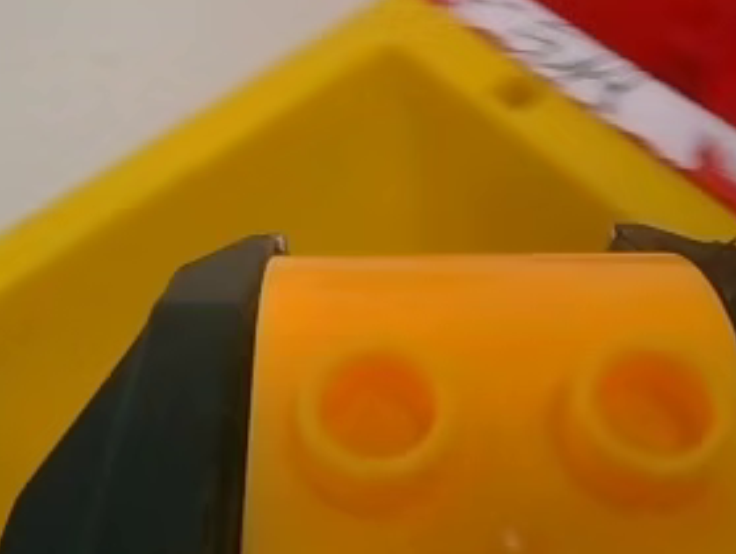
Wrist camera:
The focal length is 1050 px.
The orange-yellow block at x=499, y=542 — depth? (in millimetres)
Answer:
66 millimetres
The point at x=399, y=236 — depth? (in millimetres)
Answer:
198 millimetres
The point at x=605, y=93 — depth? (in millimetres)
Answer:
154 millimetres
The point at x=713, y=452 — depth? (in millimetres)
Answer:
68 millimetres
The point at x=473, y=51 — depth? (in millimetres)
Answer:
164 millimetres
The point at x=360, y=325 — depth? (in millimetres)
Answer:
75 millimetres
